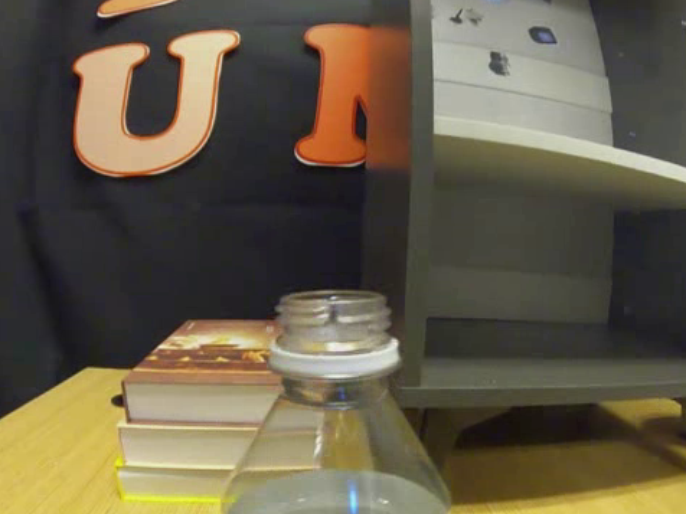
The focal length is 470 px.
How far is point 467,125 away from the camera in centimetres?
29.9

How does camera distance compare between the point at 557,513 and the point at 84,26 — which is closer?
the point at 557,513

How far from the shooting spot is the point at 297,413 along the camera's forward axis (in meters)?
0.109

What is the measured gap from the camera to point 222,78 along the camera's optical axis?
0.748 m

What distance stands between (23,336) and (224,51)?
72.1 cm

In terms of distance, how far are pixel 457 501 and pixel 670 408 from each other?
44.3 centimetres

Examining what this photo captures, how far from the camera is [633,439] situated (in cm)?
43.8

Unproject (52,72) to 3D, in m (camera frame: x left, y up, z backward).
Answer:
(0.573, 0.461, -0.735)

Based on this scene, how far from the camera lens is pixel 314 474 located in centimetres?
9.9

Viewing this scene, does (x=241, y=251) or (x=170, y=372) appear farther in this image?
(x=241, y=251)

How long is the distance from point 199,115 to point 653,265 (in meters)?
0.740

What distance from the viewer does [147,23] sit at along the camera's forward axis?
0.742m

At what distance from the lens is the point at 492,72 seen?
583mm

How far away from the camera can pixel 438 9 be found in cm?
59.2

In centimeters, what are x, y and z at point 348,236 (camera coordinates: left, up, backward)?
(-0.8, 3.8, -74.0)

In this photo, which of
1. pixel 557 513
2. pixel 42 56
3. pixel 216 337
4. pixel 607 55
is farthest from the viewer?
pixel 42 56

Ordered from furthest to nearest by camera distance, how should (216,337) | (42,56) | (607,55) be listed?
(42,56)
(607,55)
(216,337)

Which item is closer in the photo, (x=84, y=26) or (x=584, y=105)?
(x=584, y=105)

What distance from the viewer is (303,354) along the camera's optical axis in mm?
108

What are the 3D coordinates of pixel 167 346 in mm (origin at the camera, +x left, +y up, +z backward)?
(182, -100, -444)

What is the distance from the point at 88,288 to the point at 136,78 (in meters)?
0.456

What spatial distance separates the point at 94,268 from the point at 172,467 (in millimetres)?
563

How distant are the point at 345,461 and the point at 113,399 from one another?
0.594 metres
